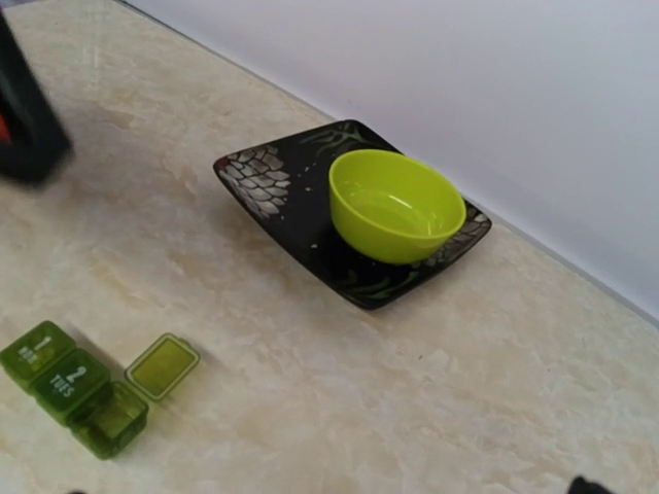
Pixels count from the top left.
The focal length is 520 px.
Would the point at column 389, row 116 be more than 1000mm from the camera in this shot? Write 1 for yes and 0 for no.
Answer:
0
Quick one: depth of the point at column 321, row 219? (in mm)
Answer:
The camera is 441mm from the point at column 321, row 219.
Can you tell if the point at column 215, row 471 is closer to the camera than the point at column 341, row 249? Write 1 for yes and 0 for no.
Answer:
1
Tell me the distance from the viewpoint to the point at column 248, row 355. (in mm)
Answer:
339mm from the camera.
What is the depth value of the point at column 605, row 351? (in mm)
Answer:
426mm, roughly.
